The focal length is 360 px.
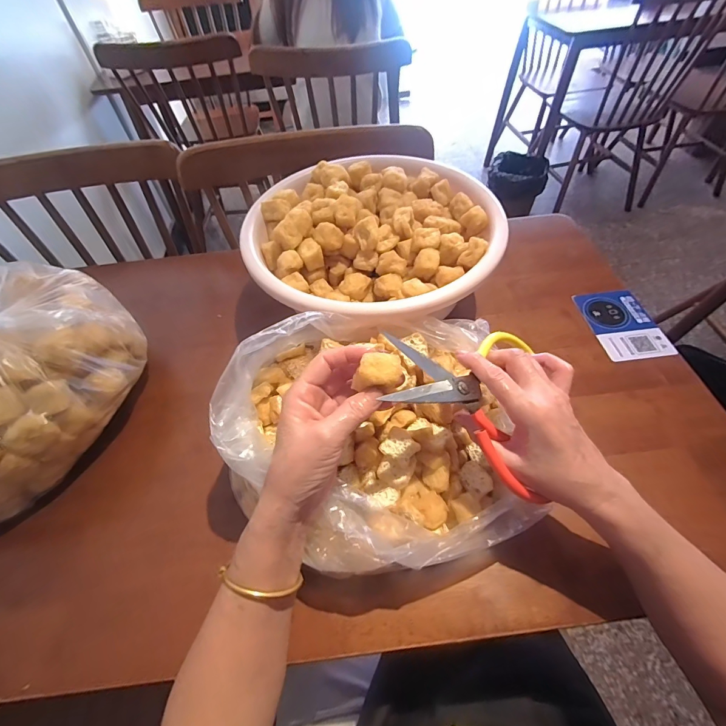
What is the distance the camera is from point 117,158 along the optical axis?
65.4 cm

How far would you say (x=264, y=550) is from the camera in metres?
0.25

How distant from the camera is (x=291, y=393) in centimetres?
27.6

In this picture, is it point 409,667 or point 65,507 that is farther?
point 409,667

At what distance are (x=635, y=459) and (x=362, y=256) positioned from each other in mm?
399

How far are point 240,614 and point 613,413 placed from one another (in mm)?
446

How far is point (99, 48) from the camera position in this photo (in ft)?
3.64

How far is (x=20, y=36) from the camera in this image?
1018mm

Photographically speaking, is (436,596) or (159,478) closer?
(436,596)

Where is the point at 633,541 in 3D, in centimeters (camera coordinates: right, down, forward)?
(20.3, 13.4, 27.1)

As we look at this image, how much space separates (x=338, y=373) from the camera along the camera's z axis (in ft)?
1.01

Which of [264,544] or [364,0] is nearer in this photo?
[264,544]

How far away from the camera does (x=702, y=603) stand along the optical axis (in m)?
0.26

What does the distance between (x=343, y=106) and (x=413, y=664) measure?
1.33 metres

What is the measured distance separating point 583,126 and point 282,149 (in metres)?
1.80

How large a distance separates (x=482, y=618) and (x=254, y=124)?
94.07 inches

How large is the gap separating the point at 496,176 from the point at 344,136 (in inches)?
57.55

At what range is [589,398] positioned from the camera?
453mm

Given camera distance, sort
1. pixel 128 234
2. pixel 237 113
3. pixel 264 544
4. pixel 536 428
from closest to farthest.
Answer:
pixel 264 544, pixel 536 428, pixel 128 234, pixel 237 113

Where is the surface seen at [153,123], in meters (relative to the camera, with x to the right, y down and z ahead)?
(-0.760, -0.871, 1.312)

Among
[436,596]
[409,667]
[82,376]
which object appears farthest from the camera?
[409,667]

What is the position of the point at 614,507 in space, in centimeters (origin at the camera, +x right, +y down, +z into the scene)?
(18.9, 10.9, 27.1)

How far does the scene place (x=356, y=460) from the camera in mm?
355
